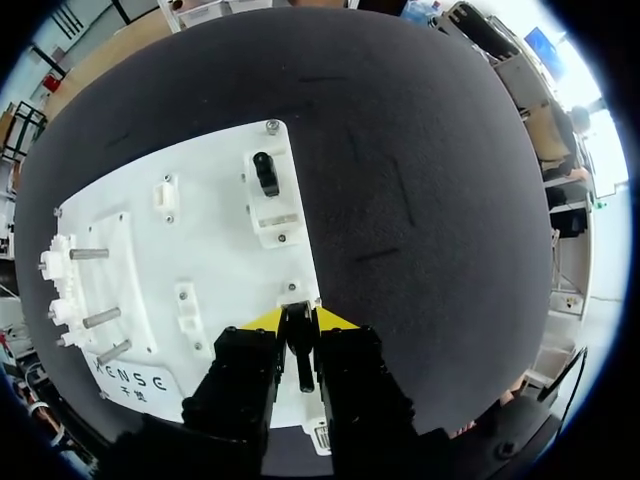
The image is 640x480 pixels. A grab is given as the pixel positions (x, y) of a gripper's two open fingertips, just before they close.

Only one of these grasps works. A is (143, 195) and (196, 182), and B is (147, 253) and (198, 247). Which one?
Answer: A

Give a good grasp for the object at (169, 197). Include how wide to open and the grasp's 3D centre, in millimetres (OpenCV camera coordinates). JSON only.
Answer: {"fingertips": [[150, 206], [187, 191]], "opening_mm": 34, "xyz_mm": [-102, -25, 128]}

